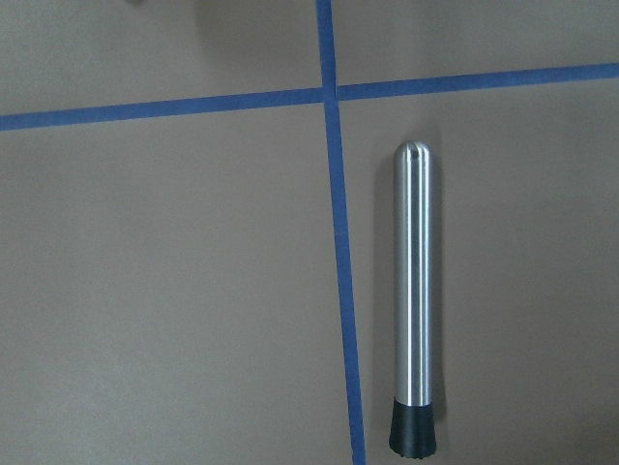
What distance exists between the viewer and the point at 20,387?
1.064 ft

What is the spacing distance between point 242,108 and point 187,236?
0.310 feet

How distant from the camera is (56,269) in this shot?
31.4 centimetres

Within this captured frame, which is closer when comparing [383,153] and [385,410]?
[383,153]

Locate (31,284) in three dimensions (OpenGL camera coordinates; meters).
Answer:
(-0.195, -0.034, -0.315)

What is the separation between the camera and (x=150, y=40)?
29.5 centimetres

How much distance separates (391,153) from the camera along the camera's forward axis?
0.997ft

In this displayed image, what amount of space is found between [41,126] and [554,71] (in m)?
0.34

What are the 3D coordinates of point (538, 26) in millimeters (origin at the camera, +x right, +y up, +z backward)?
(149, 136, -294)

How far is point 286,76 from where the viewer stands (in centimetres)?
29.7

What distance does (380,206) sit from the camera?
0.31 metres

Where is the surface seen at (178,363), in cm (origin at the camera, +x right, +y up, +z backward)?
(-9.4, -9.2, -32.2)

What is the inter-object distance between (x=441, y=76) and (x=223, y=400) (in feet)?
0.89

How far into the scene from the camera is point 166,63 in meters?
0.30

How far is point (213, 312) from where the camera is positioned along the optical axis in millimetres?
317

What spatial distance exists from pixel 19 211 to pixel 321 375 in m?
0.24

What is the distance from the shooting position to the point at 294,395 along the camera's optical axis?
32.5cm

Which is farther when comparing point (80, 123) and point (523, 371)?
point (523, 371)

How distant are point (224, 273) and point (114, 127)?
0.12 meters

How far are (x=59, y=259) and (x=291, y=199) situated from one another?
16.7cm

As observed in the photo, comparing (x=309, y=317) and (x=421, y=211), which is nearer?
(x=421, y=211)
